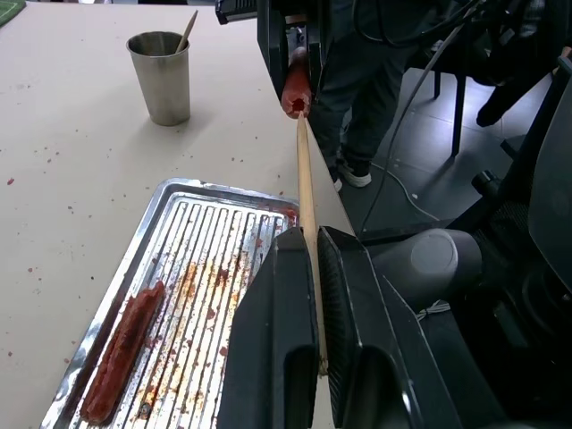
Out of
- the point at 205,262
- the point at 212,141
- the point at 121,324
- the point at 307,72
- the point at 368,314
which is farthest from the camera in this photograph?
the point at 212,141

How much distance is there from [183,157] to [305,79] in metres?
0.227

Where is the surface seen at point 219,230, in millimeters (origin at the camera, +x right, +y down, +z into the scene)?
(-54, 11, 304)

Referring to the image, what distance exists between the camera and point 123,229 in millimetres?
298

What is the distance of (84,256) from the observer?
0.277 meters

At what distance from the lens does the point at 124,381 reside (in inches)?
8.70

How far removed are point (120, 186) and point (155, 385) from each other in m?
0.191

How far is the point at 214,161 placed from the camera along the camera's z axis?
1.226 feet

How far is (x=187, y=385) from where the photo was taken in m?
0.221

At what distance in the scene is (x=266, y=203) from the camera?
12.87 inches

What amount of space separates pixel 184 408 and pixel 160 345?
4.4 cm

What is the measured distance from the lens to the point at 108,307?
9.58 inches

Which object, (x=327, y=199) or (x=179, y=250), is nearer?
(x=179, y=250)

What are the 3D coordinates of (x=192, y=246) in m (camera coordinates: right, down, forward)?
(-0.073, 0.024, 0.291)

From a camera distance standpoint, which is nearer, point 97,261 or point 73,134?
point 97,261

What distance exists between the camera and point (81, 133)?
1.267 feet

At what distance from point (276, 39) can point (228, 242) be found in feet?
0.550
